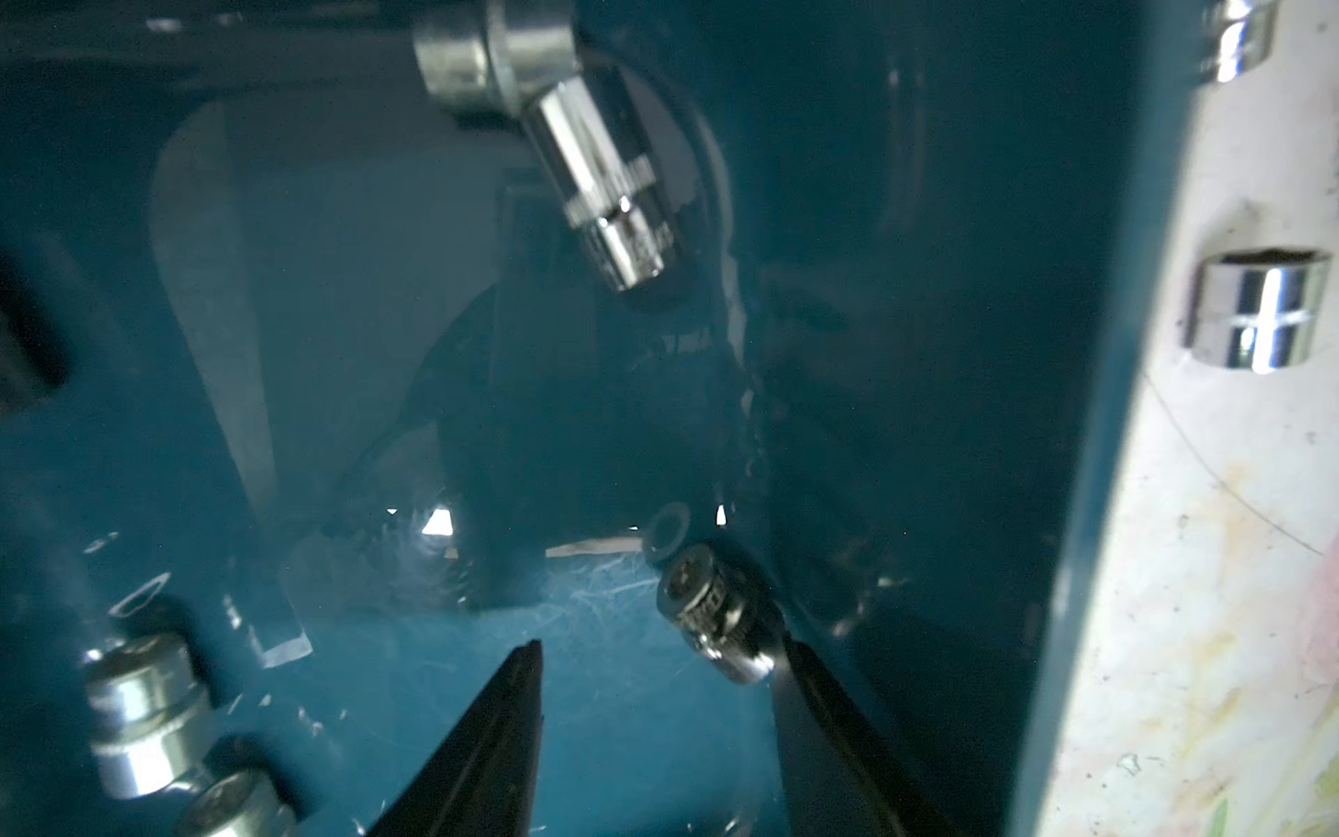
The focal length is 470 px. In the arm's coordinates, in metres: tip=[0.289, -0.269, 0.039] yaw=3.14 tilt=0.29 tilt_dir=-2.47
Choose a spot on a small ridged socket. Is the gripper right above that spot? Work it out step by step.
Small ridged socket: at (713, 615)
Where the gripper would land: (639, 597)
Offset right in the image: about 0.014 m
Offset up in the image: about 0.003 m
Image right, in the arm's axes = (cos(yaw), sin(yaw)) = (cos(3.14), sin(3.14)) = (-1.000, 0.002)
Image up, in the arm's axes = (-sin(yaw), cos(yaw)) = (-0.002, -1.000)
Move = offset right * image right + offset up * image up = 0.014 * (-1.000, 0.002) + 0.003 * (-0.002, -1.000) = (-0.014, -0.003) m
Target = tip + move = (0.289, -0.269) + (-0.014, -0.003) = (0.275, -0.272) m
Length of the move = sqrt((-0.014)^2 + (-0.003)^2) = 0.014 m
Lined up (within 0.02 m)? 0.014 < 0.02, so yes
